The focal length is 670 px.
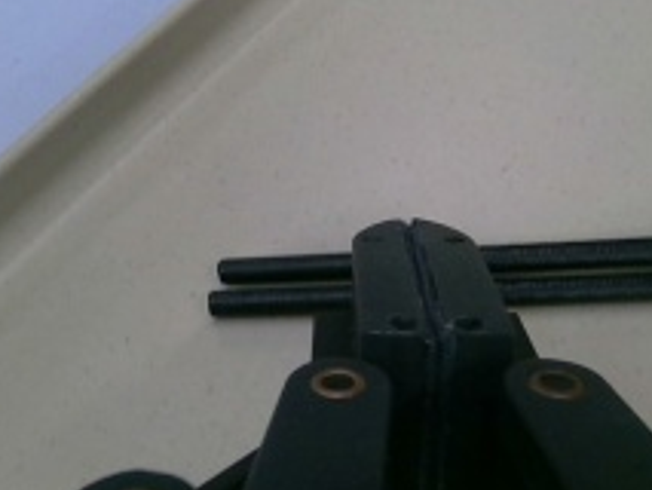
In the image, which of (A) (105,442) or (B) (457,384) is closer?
(B) (457,384)

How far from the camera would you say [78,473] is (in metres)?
0.11

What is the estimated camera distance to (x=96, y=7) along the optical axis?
0.477 feet

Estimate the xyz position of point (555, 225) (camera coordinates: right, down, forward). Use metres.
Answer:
(0.041, -0.004, 0.118)

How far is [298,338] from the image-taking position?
4.45 inches

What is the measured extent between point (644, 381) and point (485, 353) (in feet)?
0.18

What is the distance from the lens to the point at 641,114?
0.411 ft

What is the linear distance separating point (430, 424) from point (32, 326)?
7.9 centimetres

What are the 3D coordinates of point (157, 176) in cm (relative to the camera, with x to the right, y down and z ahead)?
(-3.2, -1.3, 12.6)

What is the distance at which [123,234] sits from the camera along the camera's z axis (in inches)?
4.82

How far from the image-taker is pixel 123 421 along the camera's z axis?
0.11m

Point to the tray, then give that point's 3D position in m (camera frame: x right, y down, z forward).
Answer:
(610, 56), at (0.057, -0.038, 0.131)

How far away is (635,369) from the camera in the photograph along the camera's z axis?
4.25 inches

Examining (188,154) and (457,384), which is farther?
(188,154)

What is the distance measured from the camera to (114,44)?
5.58 inches

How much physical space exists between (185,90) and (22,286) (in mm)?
48

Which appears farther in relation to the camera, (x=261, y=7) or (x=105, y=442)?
(x=261, y=7)

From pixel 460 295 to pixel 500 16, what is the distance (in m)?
0.08
